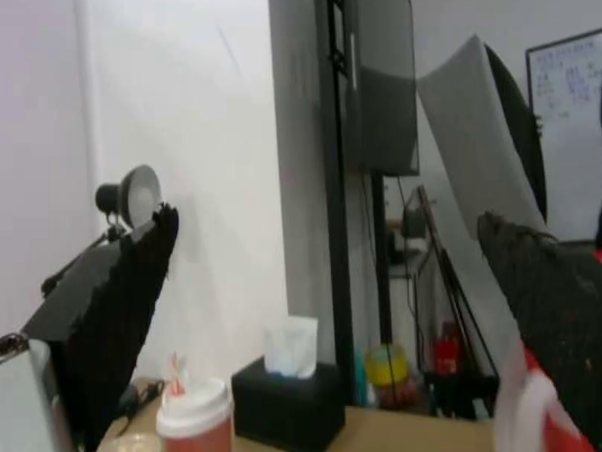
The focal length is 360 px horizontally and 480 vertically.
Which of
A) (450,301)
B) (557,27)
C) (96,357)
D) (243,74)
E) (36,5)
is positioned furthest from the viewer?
(450,301)

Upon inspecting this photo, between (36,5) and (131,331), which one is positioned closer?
(131,331)

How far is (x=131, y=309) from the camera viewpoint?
0.295 feet

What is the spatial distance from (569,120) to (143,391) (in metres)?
2.556

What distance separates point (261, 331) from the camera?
91.8 centimetres

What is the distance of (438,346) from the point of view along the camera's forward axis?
289.8cm

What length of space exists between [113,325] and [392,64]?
1.093 meters

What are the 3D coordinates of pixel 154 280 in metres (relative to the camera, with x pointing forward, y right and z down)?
(0.103, -0.042, 0.012)

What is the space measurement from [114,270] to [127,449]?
64.9 centimetres

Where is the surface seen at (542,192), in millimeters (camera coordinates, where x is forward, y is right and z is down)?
(1595, 1073, -113)

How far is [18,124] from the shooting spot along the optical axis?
1019mm

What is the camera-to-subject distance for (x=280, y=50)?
90.5cm

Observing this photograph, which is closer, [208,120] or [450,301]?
[208,120]

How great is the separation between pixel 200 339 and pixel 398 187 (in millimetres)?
2007

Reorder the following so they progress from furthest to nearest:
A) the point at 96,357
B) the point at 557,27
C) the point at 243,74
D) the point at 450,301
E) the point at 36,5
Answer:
the point at 450,301 > the point at 557,27 > the point at 36,5 > the point at 243,74 > the point at 96,357

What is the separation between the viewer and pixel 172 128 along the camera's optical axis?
1016 millimetres

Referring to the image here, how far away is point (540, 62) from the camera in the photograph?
7.391 ft

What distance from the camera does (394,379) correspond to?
3.352 feet

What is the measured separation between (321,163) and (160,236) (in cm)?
98.5

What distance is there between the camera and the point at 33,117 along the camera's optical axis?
1045 millimetres

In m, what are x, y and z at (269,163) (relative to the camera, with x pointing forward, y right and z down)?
(0.886, -0.079, -0.116)

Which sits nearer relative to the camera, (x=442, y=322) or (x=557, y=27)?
(x=557, y=27)

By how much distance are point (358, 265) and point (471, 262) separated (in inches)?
79.87
